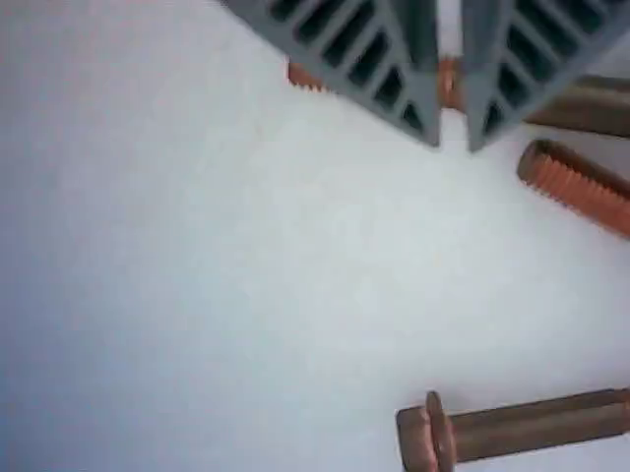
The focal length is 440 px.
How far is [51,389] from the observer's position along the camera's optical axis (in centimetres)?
17.5

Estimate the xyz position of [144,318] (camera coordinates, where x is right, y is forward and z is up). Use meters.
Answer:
(-0.071, 0.186, -0.034)

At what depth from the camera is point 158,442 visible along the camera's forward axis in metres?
0.17

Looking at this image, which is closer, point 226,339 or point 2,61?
point 226,339

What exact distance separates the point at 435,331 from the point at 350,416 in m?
0.05

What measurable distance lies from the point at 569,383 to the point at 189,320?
152mm

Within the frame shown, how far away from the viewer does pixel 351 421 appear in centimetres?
16.7

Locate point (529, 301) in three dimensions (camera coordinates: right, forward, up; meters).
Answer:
(0.089, 0.186, -0.027)

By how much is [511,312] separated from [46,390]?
0.619 ft

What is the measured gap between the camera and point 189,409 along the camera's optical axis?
170 mm

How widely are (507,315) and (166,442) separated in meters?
0.14

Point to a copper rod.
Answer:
[448, 83]

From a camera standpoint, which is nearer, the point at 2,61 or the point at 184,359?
the point at 184,359

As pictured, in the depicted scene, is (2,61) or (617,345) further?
(2,61)

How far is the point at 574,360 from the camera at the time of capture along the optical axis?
0.17 metres

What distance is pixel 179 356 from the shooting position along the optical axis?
179mm

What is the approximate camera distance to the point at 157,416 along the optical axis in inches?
6.66

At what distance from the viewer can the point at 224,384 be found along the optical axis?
17.3 cm
